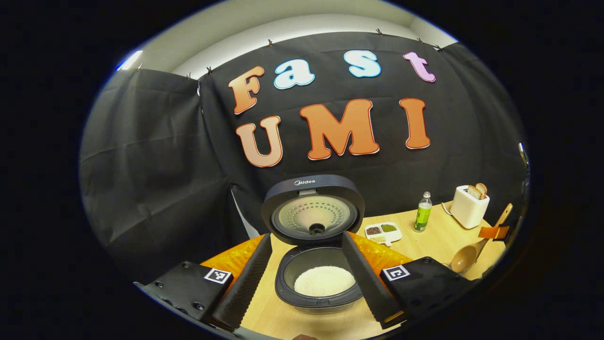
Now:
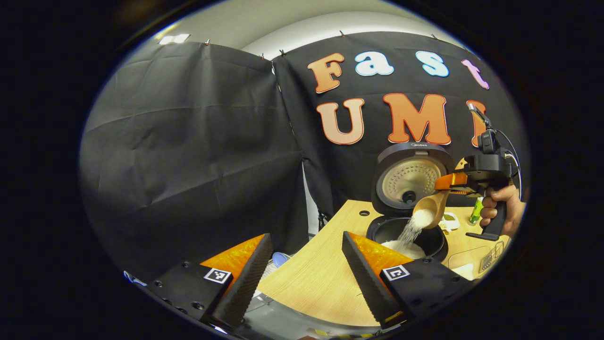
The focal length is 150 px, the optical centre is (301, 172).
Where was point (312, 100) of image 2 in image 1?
[232, 122]
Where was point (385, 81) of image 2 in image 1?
[304, 92]
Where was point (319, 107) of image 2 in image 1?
[238, 130]
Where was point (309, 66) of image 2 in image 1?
[230, 84]
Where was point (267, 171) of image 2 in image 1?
[192, 203]
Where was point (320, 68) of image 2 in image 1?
[240, 85]
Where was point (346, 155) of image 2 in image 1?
[270, 177]
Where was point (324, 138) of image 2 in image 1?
[247, 162]
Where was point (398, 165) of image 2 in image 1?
[287, 205]
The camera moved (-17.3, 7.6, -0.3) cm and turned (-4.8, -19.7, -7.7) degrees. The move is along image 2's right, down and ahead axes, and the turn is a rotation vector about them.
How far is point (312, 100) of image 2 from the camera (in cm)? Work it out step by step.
In image 1: (232, 122)
Lens distortion: too large to triangulate
Estimated depth ~ 99.2 cm
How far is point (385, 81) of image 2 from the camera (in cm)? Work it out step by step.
In image 1: (304, 92)
Lens distortion: too large to triangulate
Estimated depth ~ 62.0 cm
